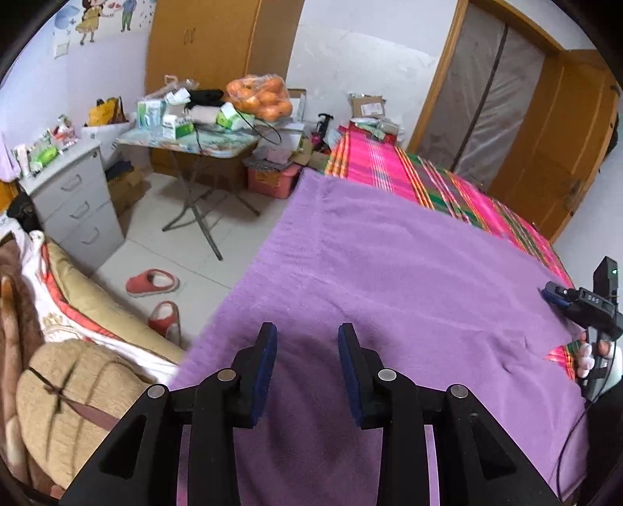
[request] Find the distance between the point at 443,205 and the camera. Give it in mm. No need to be exact.
[reply] 346 mm
[request] Camera distance of the point at 231,106 in mm? No need to be exact.
[reply] 728 mm
[request] For this image, is the camera closer to the point at 169,140 or not, when compared with the point at 298,332? (Y/N)
[reply] N
[request] Checking: how far is the point at 341,199 from my camera right now in mm? No need to be exact.
[reply] 250 mm
[request] camera distance: the point at 283,331 less than the point at 204,246? (Y/N)
[reply] Y
